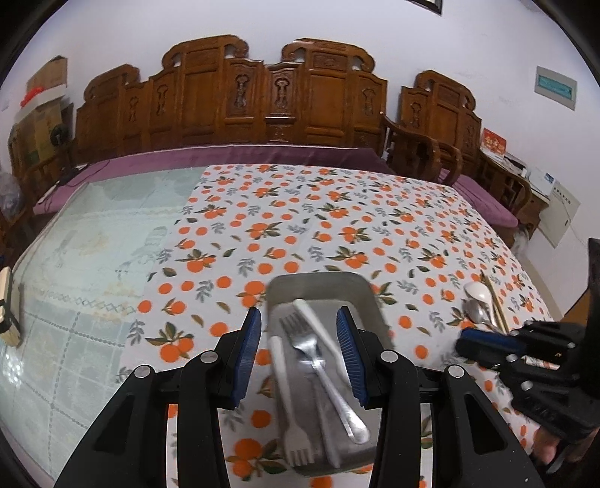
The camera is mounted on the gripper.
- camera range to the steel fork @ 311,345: 247 mm
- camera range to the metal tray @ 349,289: 283 mm
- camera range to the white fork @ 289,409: 195 mm
